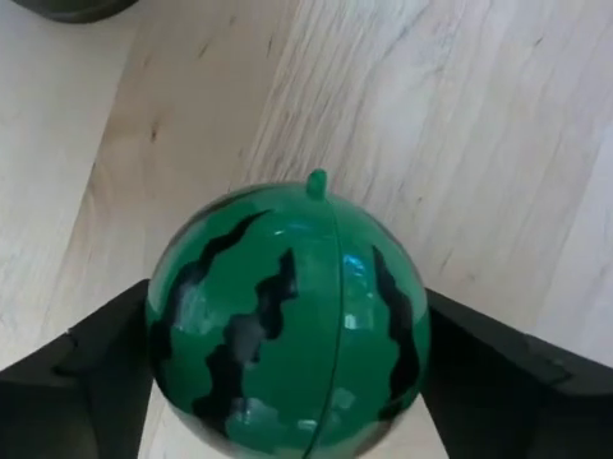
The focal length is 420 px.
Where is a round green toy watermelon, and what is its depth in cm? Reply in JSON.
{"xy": [289, 316], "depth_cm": 6.9}
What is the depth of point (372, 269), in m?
0.072
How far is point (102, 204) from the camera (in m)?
0.136
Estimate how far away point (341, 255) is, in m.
0.071
